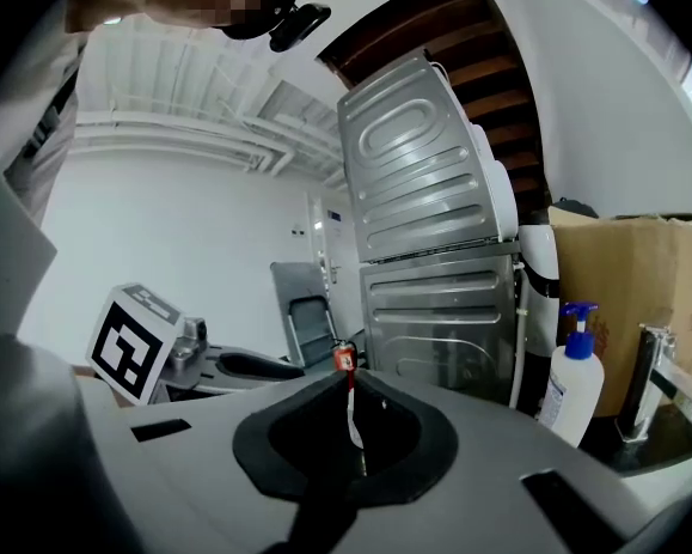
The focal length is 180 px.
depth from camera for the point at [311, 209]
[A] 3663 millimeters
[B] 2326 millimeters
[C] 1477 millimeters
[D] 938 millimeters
B
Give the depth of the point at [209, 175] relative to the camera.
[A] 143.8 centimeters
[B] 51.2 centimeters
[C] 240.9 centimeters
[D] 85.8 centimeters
A
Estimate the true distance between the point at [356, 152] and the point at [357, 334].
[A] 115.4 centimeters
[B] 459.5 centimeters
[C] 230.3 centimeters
C
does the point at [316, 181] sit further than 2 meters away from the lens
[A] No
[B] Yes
B
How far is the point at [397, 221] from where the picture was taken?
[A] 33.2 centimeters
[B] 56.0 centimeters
B
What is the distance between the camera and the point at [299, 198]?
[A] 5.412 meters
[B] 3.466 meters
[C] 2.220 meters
C
